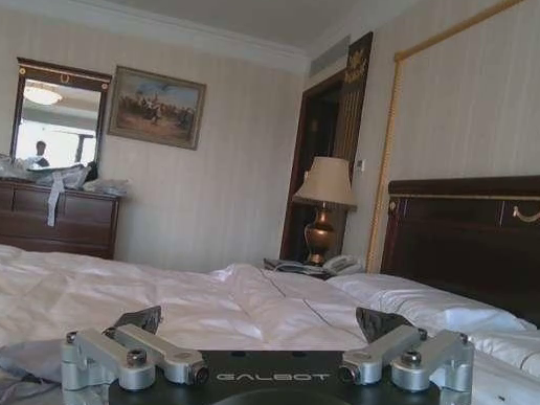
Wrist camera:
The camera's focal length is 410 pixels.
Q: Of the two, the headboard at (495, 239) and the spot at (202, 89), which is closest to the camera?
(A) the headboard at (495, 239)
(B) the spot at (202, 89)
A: (A) the headboard at (495, 239)
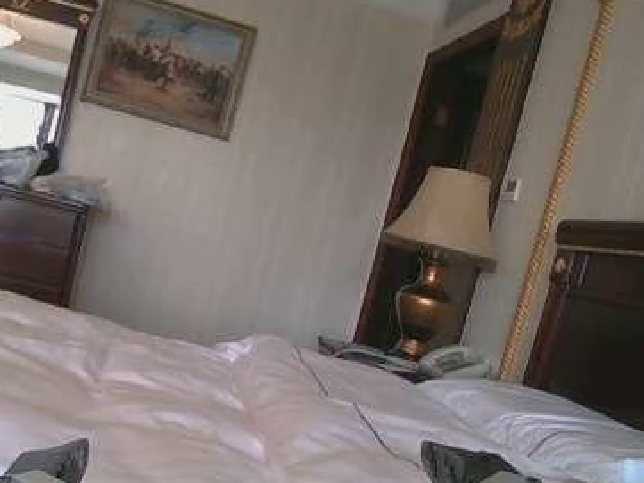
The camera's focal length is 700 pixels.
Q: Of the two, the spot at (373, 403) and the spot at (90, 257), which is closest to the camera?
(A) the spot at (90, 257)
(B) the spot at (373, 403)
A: (B) the spot at (373, 403)
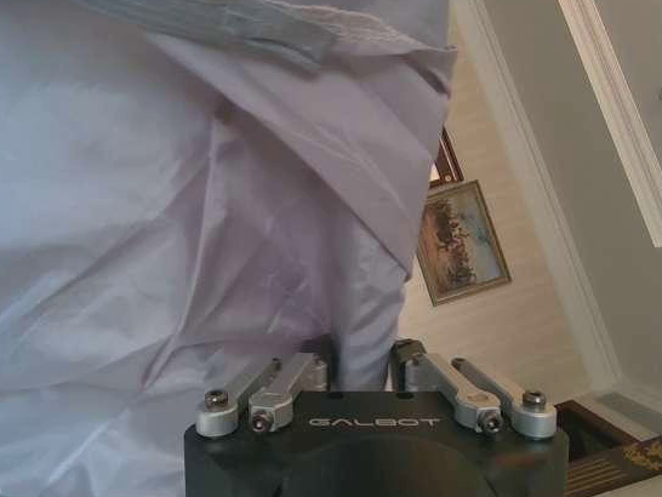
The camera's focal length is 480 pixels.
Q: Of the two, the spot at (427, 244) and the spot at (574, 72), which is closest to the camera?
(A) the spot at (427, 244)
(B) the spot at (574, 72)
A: (B) the spot at (574, 72)
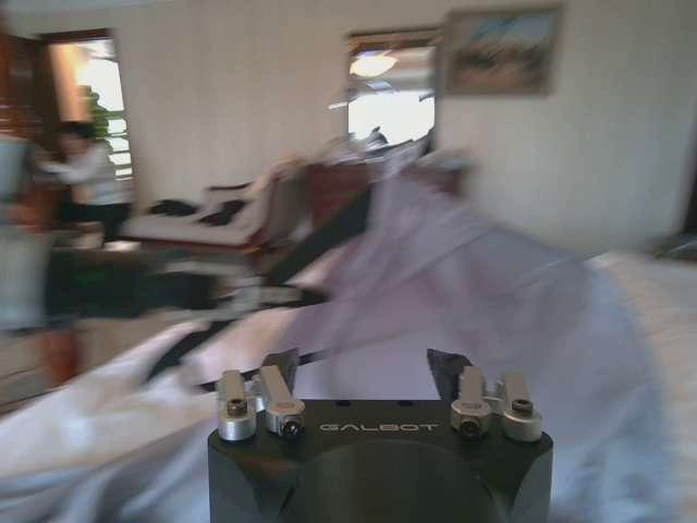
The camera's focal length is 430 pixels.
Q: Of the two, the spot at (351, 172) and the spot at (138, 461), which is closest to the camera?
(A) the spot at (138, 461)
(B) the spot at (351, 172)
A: (A) the spot at (138, 461)
